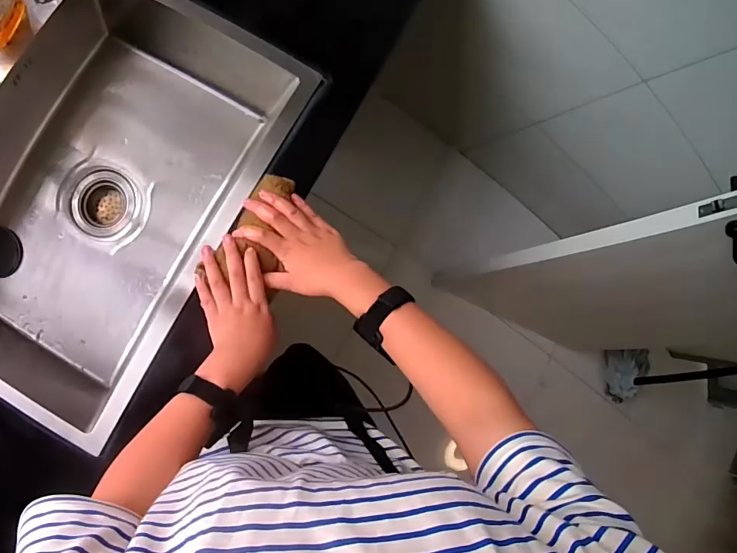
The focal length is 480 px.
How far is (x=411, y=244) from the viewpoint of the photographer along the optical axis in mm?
1537

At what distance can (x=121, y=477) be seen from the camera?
36.1cm

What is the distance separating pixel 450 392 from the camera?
43.5cm

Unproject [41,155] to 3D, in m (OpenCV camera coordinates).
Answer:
(-0.541, -0.210, 0.643)

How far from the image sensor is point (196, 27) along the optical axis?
1.915ft

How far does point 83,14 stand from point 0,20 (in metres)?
0.160

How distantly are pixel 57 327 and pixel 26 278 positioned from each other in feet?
0.334

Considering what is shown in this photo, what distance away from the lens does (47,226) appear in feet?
2.158

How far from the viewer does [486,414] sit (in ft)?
1.337

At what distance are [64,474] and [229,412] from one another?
10.58 inches

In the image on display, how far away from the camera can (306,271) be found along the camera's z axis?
54.6 cm

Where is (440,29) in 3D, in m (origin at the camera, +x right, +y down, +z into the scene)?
(0.193, -0.559, 0.990)

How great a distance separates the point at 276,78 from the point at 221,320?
35.5 cm

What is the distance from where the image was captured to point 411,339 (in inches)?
18.68

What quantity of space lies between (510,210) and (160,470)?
1424 mm

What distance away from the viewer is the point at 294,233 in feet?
1.845

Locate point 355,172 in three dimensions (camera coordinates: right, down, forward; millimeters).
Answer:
(-34, -327, 1482)

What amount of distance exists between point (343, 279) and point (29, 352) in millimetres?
531
